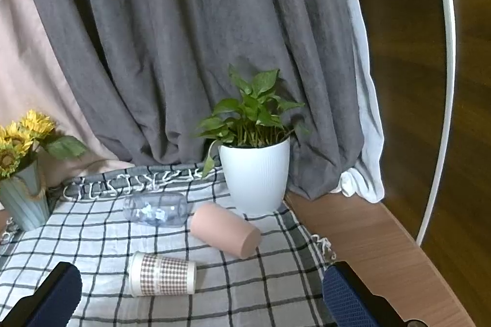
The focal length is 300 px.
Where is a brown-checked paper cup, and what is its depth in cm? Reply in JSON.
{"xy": [161, 274], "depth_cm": 41.1}
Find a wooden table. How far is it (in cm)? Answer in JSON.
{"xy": [367, 249], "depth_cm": 45.3}
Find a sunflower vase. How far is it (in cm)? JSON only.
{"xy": [25, 200], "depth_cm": 61.4}
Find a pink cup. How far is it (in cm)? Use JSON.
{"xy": [225, 230], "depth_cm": 47.9}
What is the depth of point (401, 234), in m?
0.462
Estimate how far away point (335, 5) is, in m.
0.432
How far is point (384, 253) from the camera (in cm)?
43.4
